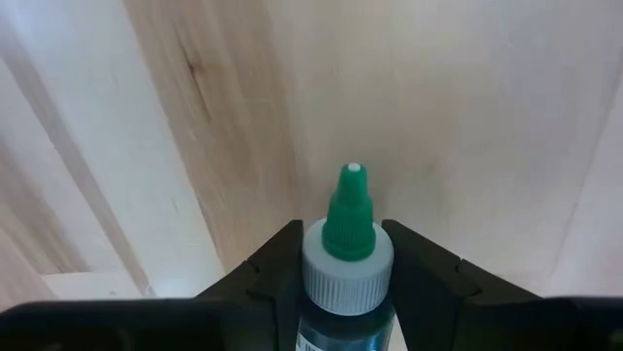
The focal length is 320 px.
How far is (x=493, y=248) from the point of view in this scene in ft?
0.388

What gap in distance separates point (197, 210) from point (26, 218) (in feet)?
0.237

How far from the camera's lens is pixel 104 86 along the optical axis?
0.317ft

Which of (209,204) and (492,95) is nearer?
(492,95)

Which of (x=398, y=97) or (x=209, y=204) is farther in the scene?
(x=209, y=204)

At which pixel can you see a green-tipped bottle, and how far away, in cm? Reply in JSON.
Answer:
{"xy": [345, 253], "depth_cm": 8.5}

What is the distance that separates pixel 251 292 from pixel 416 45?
75mm

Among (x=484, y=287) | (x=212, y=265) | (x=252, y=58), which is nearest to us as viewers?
(x=484, y=287)

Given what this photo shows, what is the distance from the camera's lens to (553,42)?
0.273ft

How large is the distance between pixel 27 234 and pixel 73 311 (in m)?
0.132

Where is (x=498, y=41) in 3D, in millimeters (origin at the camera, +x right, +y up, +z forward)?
(50, 36, 84)

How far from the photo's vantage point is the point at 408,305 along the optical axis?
82 mm

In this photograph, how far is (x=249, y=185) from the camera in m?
0.111

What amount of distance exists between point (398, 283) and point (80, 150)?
113 millimetres

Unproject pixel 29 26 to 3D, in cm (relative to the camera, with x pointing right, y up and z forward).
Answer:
(-8.0, 4.3, 8.9)

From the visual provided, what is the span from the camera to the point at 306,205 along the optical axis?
11.4 cm

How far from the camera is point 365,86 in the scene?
0.302 ft

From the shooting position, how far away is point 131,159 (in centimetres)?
10.9
